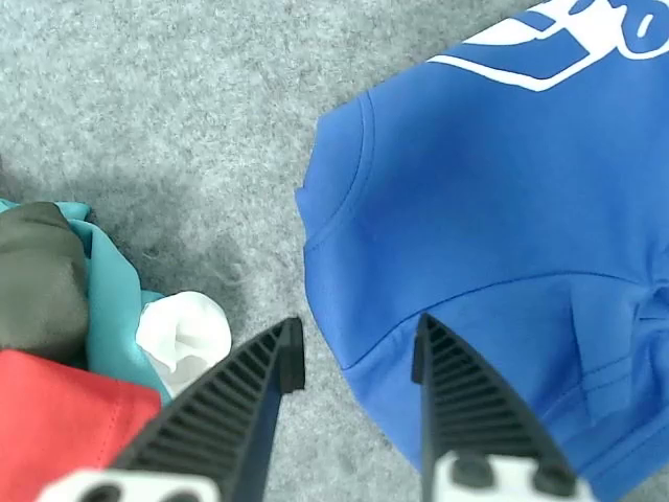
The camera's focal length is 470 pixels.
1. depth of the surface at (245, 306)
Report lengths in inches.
I'd estimate 9.3 inches.
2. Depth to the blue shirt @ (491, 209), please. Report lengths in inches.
8.1 inches or so.
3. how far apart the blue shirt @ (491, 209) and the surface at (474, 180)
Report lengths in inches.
Looks like 0.6 inches.
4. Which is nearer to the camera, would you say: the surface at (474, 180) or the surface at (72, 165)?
Closer: the surface at (474, 180)
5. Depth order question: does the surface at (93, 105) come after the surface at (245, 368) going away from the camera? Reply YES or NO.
YES
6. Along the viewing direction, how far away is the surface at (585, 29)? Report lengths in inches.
Maybe 8.1 inches.
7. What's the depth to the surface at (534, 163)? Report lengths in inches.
Somewhere near 8.2 inches.
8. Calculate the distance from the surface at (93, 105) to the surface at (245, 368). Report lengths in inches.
8.3 inches or so.
